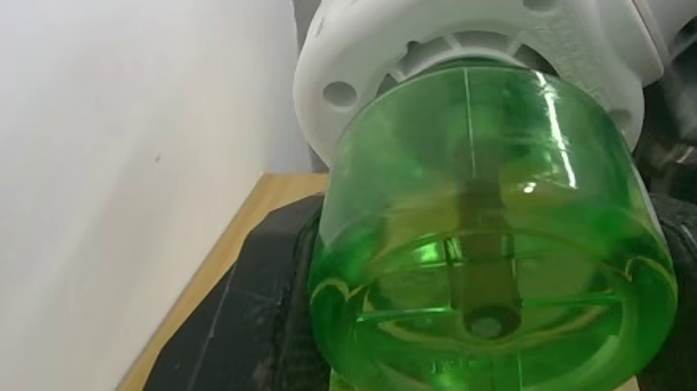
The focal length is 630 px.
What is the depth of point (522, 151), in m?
0.070
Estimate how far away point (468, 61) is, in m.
0.095
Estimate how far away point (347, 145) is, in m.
0.084
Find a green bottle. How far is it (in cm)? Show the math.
Location: (494, 283)
Edges: (321, 216), (671, 274)
Span in pixels = √((671 − 321)² + (274 − 216)²) = 355 px
Actual span ≈ 4.0 cm
Depth = focal length × actual span / span in pixels = 630 × 4.0 / 355 = 7.1 cm
